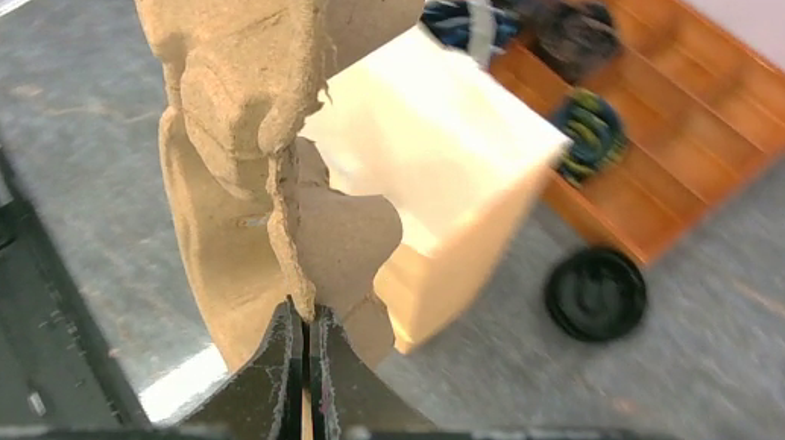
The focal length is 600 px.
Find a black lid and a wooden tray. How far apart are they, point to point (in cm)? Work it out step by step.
Black lid: at (595, 295), depth ≈ 55.7 cm
Wooden tray: at (709, 113), depth ≈ 59.0 cm
Gap across the image ≈ 22.2 cm
Depth gap = 59.0 - 55.7 = 3.3 cm
Total distance = √(gap across the image² + depth gap²) = √(22.2² + 3.3²) = 22.4 cm
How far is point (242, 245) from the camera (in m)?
0.206
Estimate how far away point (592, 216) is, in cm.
56.1
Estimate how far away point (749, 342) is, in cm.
54.7
